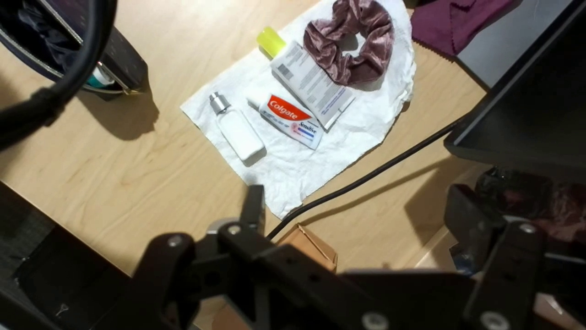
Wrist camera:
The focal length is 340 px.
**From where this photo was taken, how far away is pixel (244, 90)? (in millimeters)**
385 mm

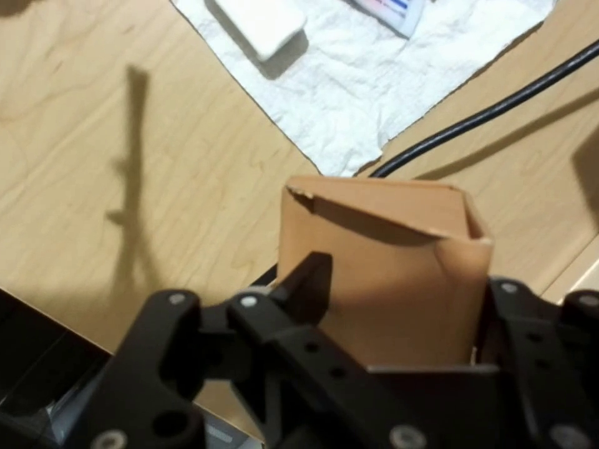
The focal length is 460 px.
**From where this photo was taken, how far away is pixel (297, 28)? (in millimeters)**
232 mm

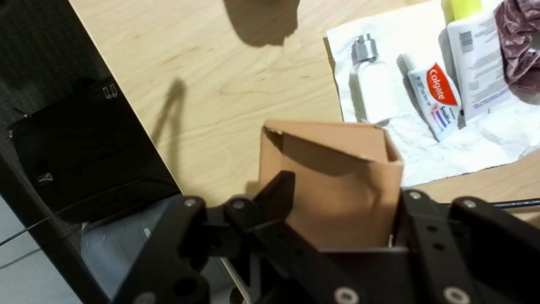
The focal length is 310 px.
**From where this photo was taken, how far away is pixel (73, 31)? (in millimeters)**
967 mm

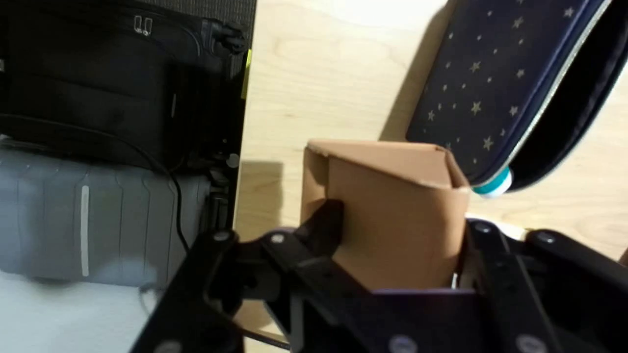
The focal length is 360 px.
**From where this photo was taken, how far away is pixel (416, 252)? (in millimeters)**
142 mm

